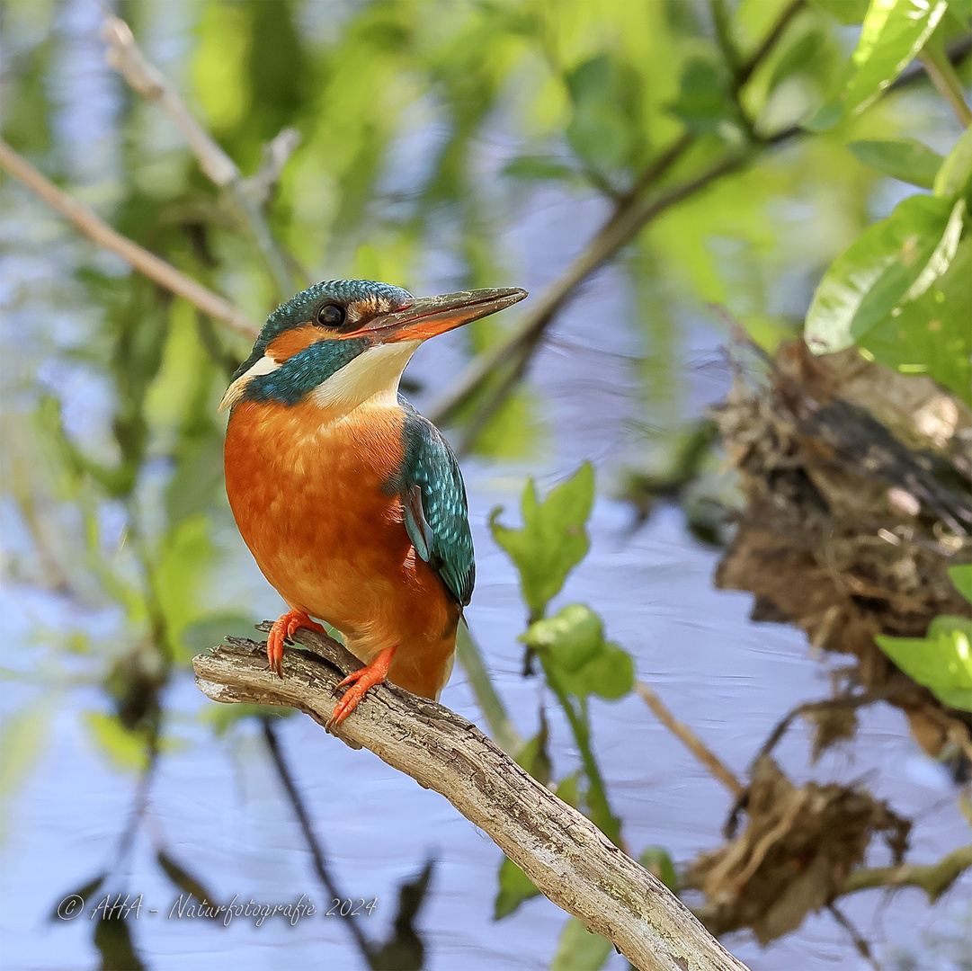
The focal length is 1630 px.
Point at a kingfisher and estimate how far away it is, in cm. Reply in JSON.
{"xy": [356, 478], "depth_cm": 35.5}
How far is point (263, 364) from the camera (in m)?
0.37
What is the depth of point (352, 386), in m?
0.36
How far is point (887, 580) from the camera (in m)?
0.49
